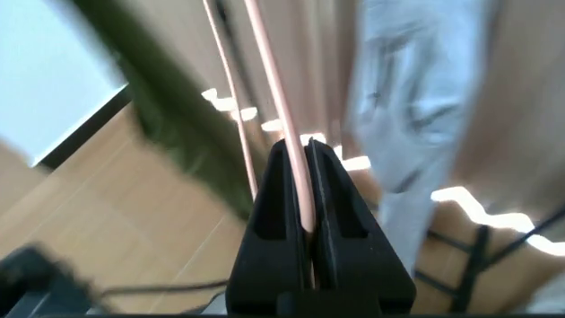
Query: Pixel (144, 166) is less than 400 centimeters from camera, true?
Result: Yes
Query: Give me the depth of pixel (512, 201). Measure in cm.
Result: 99.6 centimeters
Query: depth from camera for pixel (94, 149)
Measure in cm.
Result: 175.9 centimeters
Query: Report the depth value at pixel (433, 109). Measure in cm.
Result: 30.4 centimeters
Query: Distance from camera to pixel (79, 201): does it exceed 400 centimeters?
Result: No
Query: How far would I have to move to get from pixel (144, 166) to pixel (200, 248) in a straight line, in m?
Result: 0.619 meters
